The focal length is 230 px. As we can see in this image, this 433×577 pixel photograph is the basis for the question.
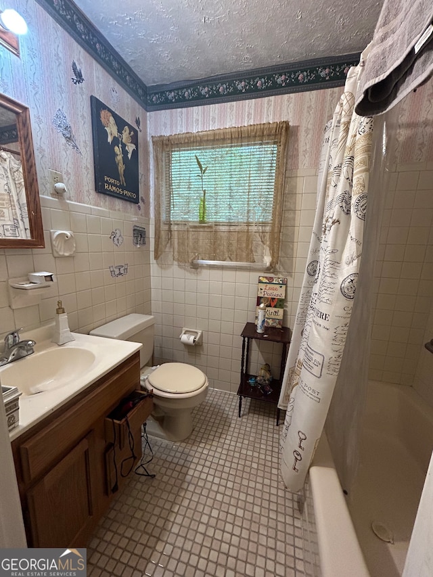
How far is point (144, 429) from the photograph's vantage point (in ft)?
5.09

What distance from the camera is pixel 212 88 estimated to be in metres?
1.70

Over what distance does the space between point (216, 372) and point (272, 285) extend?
3.07 ft

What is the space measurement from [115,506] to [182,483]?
1.12ft

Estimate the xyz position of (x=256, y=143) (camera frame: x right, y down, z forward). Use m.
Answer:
(0.29, -1.03, 1.66)

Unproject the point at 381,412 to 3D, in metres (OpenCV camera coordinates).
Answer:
(1.11, 0.83, 1.56)

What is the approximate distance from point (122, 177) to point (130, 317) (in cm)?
100

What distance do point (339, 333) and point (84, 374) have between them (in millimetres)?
1020

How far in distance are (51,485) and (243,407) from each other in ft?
4.64

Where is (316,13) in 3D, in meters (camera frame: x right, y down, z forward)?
(0.53, -1.44, 1.22)

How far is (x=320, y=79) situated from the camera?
1.53 metres

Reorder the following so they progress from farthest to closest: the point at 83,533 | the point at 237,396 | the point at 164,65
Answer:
the point at 237,396 > the point at 164,65 > the point at 83,533

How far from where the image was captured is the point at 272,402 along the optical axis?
1.76m

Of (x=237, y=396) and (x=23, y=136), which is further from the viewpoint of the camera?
(x=237, y=396)

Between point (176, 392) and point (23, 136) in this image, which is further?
point (176, 392)

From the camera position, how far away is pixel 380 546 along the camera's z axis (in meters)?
0.98

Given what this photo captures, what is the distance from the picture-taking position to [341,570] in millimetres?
672

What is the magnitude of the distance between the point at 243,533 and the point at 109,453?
0.73 metres

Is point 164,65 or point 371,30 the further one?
point 164,65

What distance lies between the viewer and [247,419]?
1.77 meters

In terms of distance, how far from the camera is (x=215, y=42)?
4.60 ft

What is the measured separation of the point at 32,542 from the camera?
0.71 metres

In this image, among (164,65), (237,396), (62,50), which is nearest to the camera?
(62,50)
